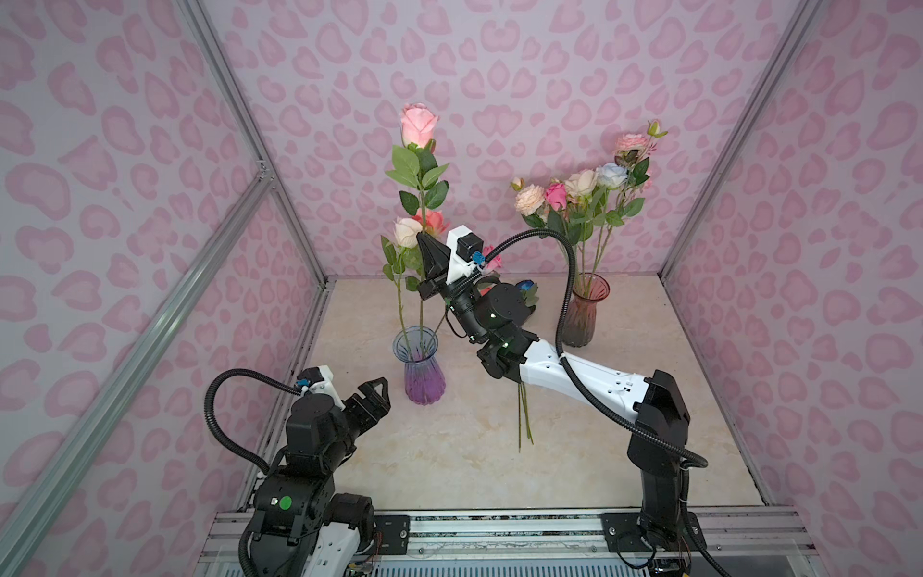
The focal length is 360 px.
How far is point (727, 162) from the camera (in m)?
0.925
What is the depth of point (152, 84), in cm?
63.9
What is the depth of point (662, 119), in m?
0.876
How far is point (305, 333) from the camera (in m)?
1.142
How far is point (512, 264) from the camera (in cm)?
124.2
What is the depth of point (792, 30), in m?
0.727
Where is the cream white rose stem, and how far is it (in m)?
(585, 181), 0.790 m
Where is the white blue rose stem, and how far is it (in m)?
(608, 205), 0.849 m
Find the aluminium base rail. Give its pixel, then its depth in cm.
(559, 542), 74.0 cm
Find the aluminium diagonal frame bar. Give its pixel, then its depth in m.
(259, 181), 0.914 m
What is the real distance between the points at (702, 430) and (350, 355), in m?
0.946
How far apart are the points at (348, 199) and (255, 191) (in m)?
0.236
